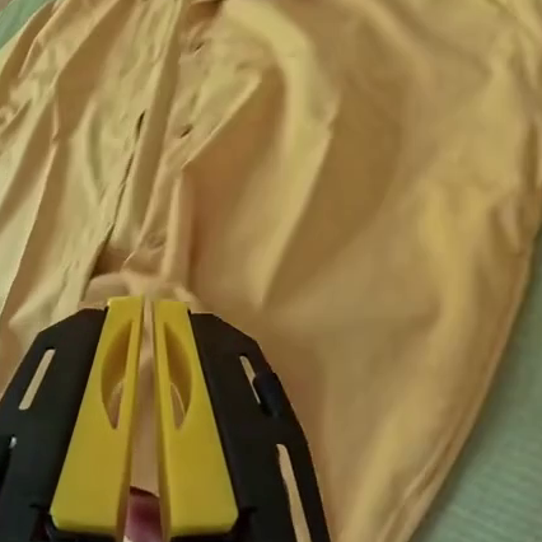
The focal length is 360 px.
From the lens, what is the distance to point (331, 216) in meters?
0.210

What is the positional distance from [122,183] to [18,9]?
55.2 cm

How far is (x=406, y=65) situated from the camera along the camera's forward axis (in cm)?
22.2

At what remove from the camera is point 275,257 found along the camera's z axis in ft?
0.695

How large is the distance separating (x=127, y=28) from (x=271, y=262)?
1.004 ft

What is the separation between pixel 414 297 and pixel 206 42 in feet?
0.835

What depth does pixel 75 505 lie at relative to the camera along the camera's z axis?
0.158 feet

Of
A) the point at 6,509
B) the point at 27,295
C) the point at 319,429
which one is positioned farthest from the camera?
the point at 27,295

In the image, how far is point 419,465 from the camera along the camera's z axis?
167 millimetres

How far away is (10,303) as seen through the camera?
279 mm

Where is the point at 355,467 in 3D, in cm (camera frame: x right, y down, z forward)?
(5.2, 10.2, 17.9)

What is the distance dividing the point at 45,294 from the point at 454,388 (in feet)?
1.024

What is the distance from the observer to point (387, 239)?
0.202 m

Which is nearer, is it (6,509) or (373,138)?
(6,509)

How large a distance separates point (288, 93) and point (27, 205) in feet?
0.915

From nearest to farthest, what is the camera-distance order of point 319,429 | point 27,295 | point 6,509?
point 6,509 < point 319,429 < point 27,295

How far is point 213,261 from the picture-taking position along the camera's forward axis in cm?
22.5

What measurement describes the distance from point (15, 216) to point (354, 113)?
33.7 cm

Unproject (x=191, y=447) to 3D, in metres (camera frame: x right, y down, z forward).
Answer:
(-0.015, 0.037, 0.068)

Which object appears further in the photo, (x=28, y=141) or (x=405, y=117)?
(x=28, y=141)

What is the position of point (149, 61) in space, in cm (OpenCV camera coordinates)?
(-9.9, -20.0, 29.4)

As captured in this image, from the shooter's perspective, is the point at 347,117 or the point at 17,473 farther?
the point at 347,117

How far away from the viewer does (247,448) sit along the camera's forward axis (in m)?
0.071
